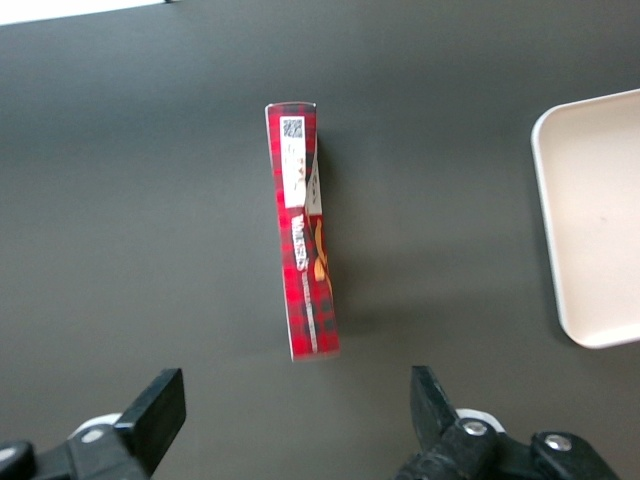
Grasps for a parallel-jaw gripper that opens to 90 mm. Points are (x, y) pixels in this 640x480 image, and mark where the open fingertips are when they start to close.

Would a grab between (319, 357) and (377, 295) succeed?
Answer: No

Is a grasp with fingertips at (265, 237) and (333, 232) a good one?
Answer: Yes

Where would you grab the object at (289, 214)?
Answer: [[269, 238], [328, 232]]

